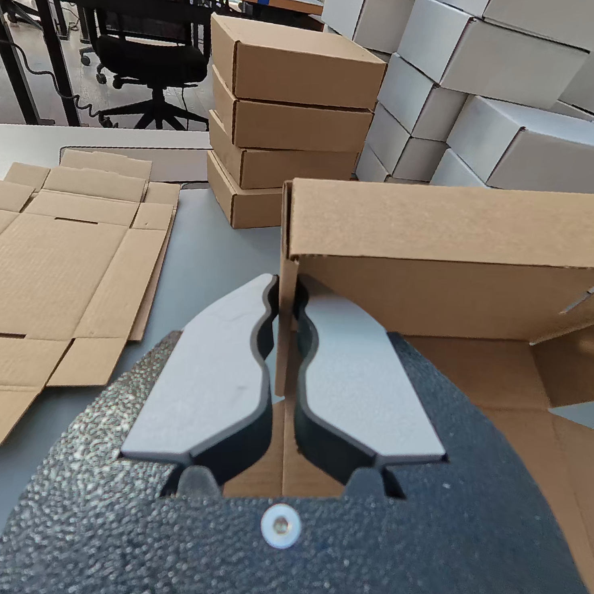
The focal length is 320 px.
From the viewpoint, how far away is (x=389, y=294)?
160 mm

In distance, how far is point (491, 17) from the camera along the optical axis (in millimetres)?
298

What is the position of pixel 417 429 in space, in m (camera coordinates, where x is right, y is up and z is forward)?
(0.025, -0.028, 0.068)

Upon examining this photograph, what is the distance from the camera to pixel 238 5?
158.1cm

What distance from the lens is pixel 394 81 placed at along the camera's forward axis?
413 millimetres

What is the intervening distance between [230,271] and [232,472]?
0.889 feet

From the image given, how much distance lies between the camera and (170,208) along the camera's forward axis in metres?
0.36

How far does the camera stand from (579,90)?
0.40m

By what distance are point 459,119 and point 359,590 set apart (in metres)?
0.44

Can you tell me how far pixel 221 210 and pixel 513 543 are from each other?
396 millimetres

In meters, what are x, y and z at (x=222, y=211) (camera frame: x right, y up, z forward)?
(-0.093, 0.104, 0.395)

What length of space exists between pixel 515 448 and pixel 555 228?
0.387 feet

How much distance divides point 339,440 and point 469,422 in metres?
0.03

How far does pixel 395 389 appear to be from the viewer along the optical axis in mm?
77

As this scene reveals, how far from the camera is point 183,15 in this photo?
135.7cm

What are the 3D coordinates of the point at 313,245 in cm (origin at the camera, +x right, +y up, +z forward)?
(0.4, 1.5, 9.5)

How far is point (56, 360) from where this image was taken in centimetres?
21.4

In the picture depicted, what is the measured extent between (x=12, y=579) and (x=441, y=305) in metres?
0.17
